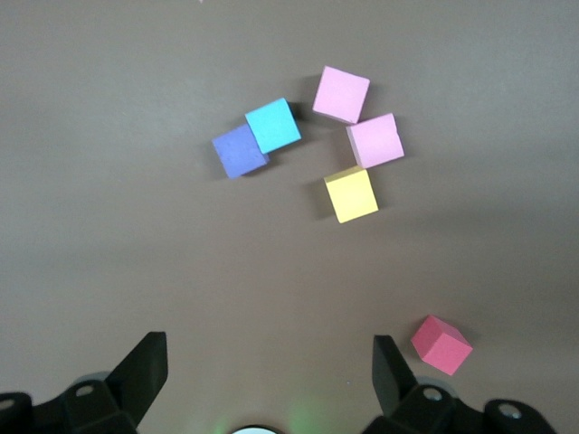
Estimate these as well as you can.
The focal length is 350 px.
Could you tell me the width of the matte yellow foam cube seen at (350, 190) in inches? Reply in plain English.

It measures about 2 in.

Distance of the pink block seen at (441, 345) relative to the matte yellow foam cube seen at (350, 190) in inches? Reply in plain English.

About 12 in.

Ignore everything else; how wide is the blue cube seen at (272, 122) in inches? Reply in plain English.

2 in

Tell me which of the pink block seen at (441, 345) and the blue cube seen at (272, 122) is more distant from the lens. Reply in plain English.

Probably the pink block.

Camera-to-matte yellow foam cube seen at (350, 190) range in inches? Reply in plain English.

The camera is 20 in from the matte yellow foam cube seen at (350, 190).

